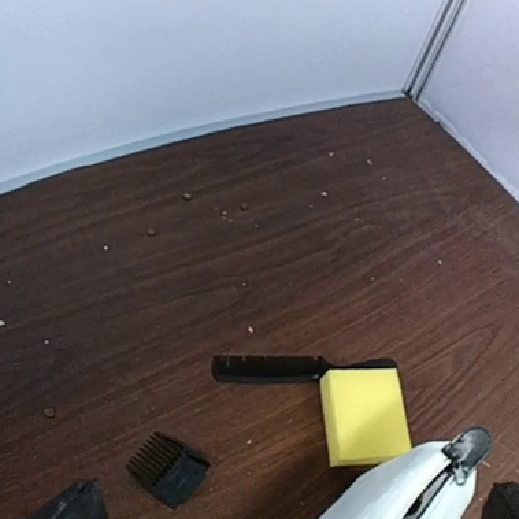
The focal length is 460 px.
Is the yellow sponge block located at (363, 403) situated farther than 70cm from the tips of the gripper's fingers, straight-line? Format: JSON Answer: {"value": false}
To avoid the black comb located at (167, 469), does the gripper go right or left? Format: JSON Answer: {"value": "right"}
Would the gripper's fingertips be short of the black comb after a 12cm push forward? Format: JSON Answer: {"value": true}
